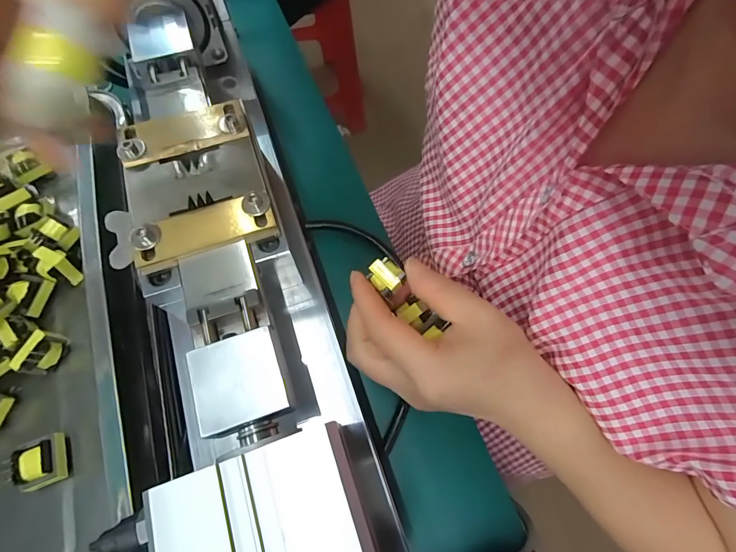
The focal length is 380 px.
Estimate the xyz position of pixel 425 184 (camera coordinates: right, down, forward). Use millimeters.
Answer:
(46, -73, 304)

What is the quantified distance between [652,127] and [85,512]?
0.34 m

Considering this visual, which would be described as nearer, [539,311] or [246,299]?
[246,299]

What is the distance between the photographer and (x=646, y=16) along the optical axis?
0.14m

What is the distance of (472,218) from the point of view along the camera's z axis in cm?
26.3

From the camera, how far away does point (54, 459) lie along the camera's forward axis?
8.34 inches

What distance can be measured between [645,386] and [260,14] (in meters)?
0.50

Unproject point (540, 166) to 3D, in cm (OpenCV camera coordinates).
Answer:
(9.4, -6.0, 21.0)

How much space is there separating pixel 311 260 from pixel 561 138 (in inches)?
7.26

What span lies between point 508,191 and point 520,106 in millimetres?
46

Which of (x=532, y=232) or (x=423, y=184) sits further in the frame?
(x=423, y=184)

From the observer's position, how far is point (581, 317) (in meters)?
0.20

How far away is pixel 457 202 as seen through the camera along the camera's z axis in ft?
0.88

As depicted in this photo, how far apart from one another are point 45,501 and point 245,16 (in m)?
0.47

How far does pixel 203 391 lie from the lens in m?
0.17

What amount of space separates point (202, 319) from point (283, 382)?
0.05 meters

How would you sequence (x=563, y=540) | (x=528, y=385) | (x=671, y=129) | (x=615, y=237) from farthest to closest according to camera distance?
(x=563, y=540)
(x=528, y=385)
(x=615, y=237)
(x=671, y=129)

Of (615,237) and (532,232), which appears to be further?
(532,232)

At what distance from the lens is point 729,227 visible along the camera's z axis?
13.0 centimetres

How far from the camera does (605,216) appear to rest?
181 mm

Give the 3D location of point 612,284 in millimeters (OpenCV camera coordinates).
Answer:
(122, 4, 192)

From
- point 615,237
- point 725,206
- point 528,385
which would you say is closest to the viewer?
point 725,206

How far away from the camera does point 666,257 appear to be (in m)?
0.17
